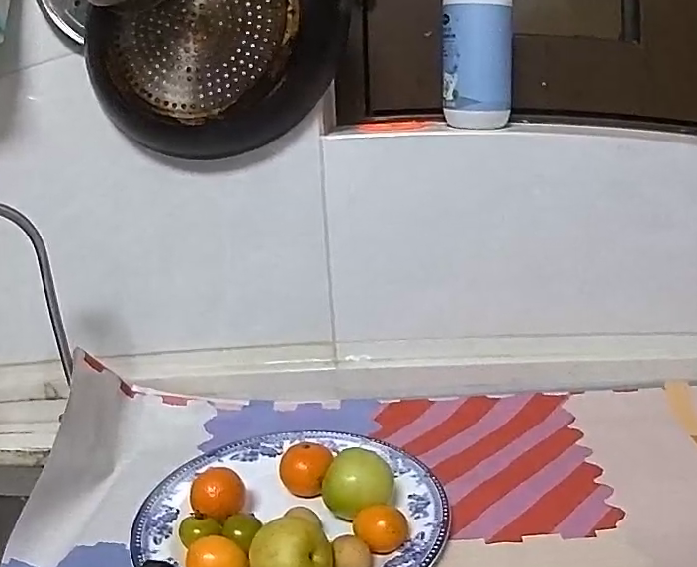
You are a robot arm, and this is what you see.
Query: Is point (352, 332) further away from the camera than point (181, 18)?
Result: yes
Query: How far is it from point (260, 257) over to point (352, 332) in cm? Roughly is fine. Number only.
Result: 11
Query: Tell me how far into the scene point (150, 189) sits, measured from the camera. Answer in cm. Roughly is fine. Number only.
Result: 52
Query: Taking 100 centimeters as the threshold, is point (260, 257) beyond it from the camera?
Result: no
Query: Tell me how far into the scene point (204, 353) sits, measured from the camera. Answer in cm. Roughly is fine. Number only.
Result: 56
